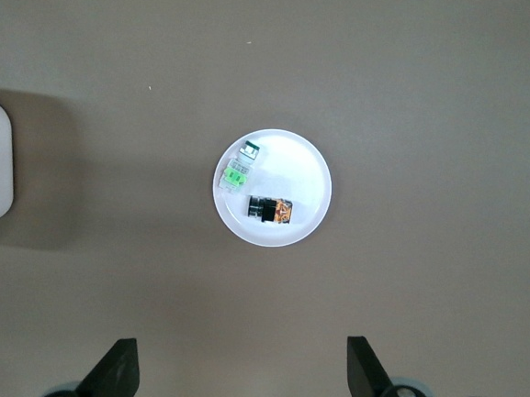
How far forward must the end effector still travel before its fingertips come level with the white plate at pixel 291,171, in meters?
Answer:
0.408 meters
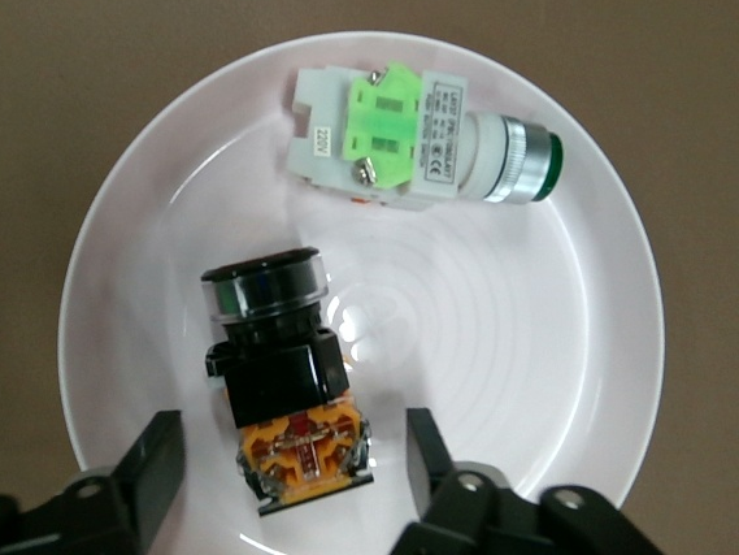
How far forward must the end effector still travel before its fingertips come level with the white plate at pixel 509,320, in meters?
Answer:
0.010 meters
